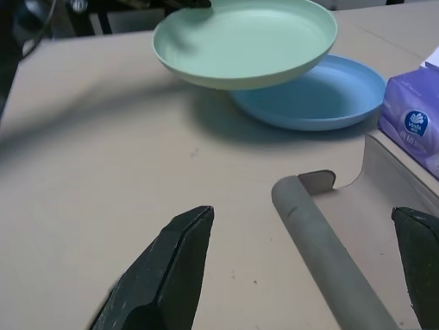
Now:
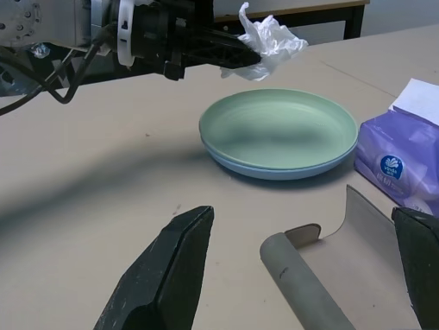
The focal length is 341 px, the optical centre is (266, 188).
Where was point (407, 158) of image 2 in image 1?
[434, 114]
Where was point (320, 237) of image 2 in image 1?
[334, 186]
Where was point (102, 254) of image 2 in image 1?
[119, 185]
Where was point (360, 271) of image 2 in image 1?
[372, 221]
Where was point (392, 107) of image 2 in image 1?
[424, 64]
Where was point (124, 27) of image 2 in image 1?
out of view
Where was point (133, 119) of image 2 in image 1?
[160, 68]
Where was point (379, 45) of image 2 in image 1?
[420, 12]
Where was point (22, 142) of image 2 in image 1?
[53, 82]
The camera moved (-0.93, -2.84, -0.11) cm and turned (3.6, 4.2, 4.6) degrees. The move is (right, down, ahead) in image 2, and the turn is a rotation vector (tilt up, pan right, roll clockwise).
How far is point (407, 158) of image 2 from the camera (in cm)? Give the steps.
In image 1: (434, 114)
Lens distortion: small
Without the rotation = (434, 114) rotated by (-3.6, -4.2, -4.6) degrees = (397, 126)
Disparity in y = 126 - 158 = -32 px
Pixels from centre = 126 - 188 = -62 px
Depth = (focal length * move down - pixels from centre * move ahead) / disparity = (341 * (-2.84) - (-62) * (-0.11)) / (-32) = (-968.44 - 6.82) / (-32) = -975.26 / (-32) = 30.5 cm
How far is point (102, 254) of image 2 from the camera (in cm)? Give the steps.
In image 1: (119, 185)
Lens distortion: small
Without the rotation = (119, 185) rotated by (-3.6, -4.2, -4.6) degrees = (89, 220)
Disparity in y = 220 - 254 = -34 px
Pixels from centre = 220 - 188 = 32 px
Depth = (focal length * move down - pixels from centre * move ahead) / disparity = (341 * (-2.84) - 32 * (-0.11)) / (-34) = (-968.44 - (-3.52)) / (-34) = -964.92 / (-34) = 28.4 cm
